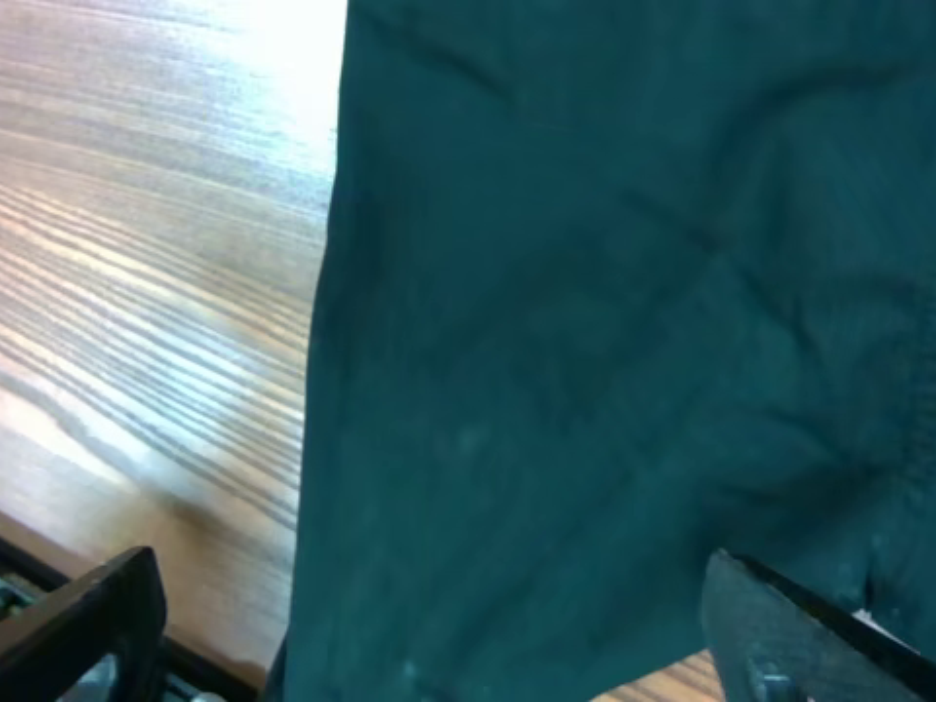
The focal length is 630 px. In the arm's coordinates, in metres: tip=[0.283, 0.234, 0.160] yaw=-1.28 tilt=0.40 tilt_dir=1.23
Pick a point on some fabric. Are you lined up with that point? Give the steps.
Fabric: at (697, 305)
Spot straight below the gripper: (576, 375)
Error right in the image ~ 0.038 m
Error up in the image ~ 0.026 m
Image right, in the arm's axes = (cos(yaw), sin(yaw)) = (cos(-1.28), sin(-1.28)) = (0.287, -0.958)
Image up, in the arm's axes = (-sin(yaw), cos(yaw)) = (0.958, 0.287)
Move = error right * image right + error up * image up = 0.038 * (0.287, -0.958) + 0.026 * (0.958, 0.287) = (0.036, -0.029) m
Goal = tip + move = (0.283, 0.234) + (0.036, -0.029) = (0.319, 0.205) m
Length of the move = sqrt(0.036**2 + (-0.029)**2) = 0.046 m
Lined up (within 0.02 m)? 0.046 >= 0.02, so no
